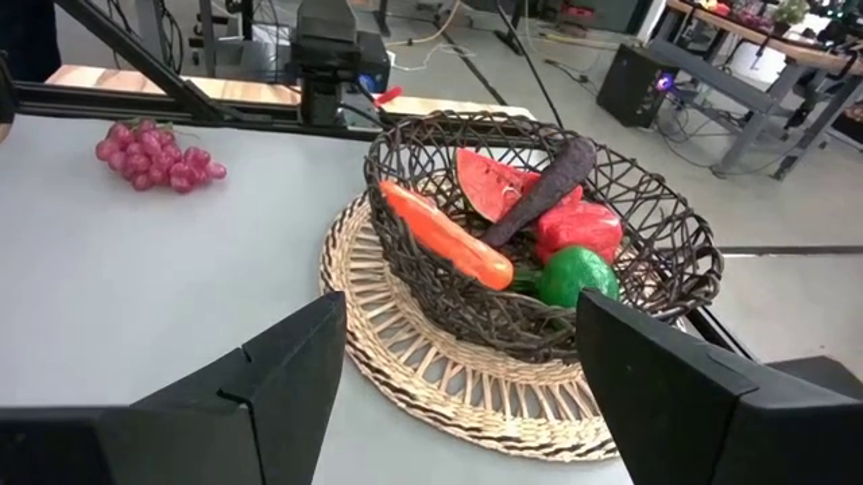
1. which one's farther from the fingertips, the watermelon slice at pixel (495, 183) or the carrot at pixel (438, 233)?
watermelon slice
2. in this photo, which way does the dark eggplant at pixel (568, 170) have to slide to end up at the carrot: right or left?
left
